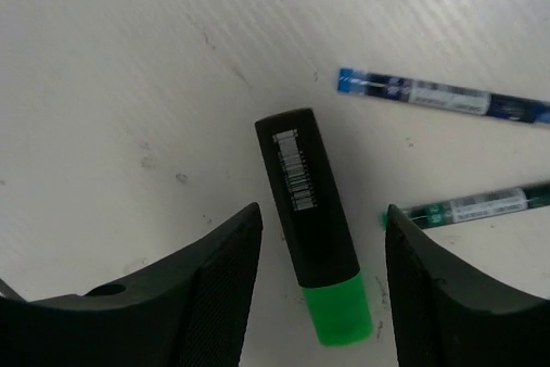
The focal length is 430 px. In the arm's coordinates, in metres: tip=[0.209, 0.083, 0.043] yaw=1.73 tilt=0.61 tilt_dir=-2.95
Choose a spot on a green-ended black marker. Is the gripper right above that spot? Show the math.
Green-ended black marker: pixel (297, 165)
Spot straight below the gripper: (325, 194)
Gap right in the image ≈ -0.011 m
Gap up in the image ≈ 0.012 m
Image right, in the arm's axes = (cos(yaw), sin(yaw)) = (cos(1.73), sin(1.73)) = (-0.159, 0.987)
Image up, in the arm's axes = (-sin(yaw), cos(yaw)) = (-0.987, -0.159)
Move = gap right × image right + gap up × image up = -0.011 × (-0.159, 0.987) + 0.012 × (-0.987, -0.159) = (-0.010, -0.013) m
Target = tip + move = (0.209, 0.083) + (-0.010, -0.013) = (0.199, 0.070) m
Length of the move = √((-0.010)² + (-0.013)²) = 0.016 m
Lined up (within 0.02 m)? 0.016 < 0.02, so yes
